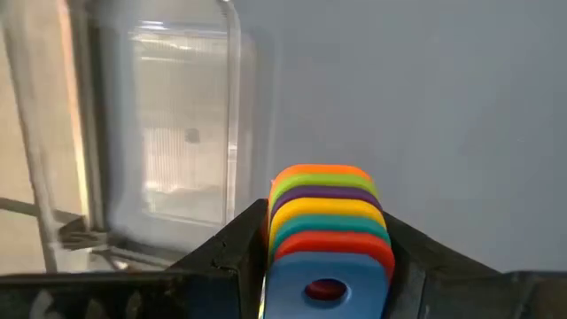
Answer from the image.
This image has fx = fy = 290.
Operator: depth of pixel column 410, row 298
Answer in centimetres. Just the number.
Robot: 6.4
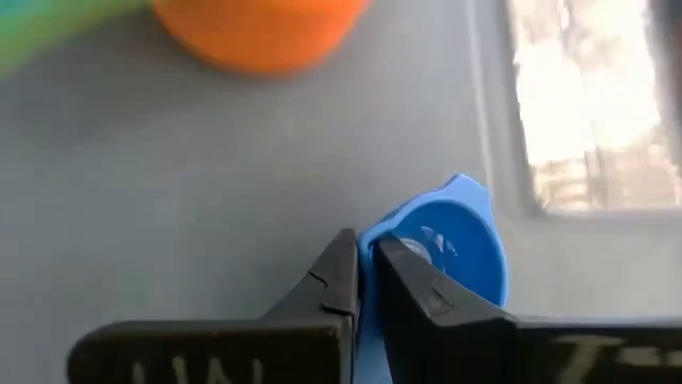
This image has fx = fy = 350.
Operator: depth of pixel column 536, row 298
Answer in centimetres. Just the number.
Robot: 15.8
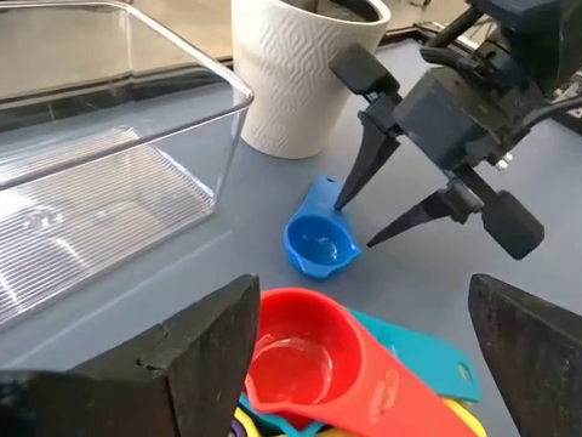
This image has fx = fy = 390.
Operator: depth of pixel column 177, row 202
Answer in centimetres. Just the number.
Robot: 30.6
